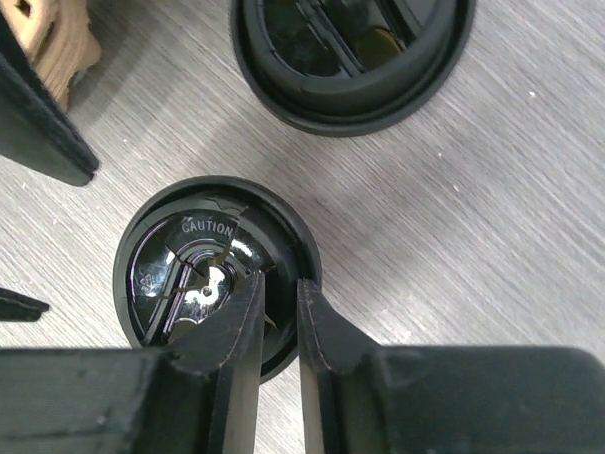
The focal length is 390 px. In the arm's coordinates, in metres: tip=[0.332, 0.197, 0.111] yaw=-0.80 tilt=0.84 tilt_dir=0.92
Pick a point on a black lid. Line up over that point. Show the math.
Black lid: at (339, 67)
Where the gripper would land: (279, 286)
Error right in the image ≈ 0.022 m
Error up in the image ≈ 0.077 m
Image right, in the arm's axes = (cos(yaw), sin(yaw)) = (cos(-0.80), sin(-0.80)) = (0.697, -0.717)
Image up, in the arm's axes = (-sin(yaw), cos(yaw)) = (0.717, 0.697)
Move = error right · image right + error up · image up = 0.022 · (0.697, -0.717) + 0.077 · (0.717, 0.697) = (0.071, 0.038) m
New position = tip + move = (0.332, 0.197) + (0.071, 0.038) = (0.403, 0.235) m
Distance to move = √(0.071² + 0.038²) = 0.081 m
Lined up before the move (within 0.02 m)? 0.081 ≥ 0.02, so no
